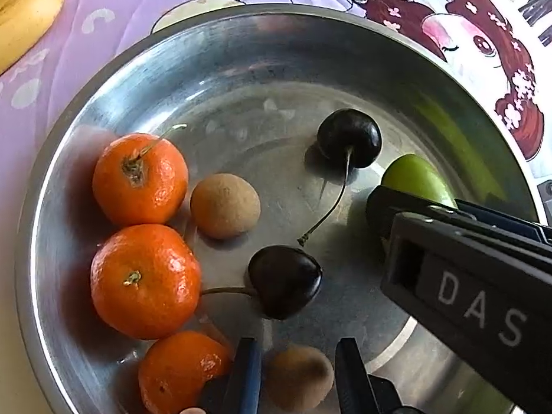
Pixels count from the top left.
the dark cherry at [284, 275] breadth: 2.6 cm
range to the steel bowl: 15.9 cm
camera range to the green fruit at [409, 174]: 14.3 cm
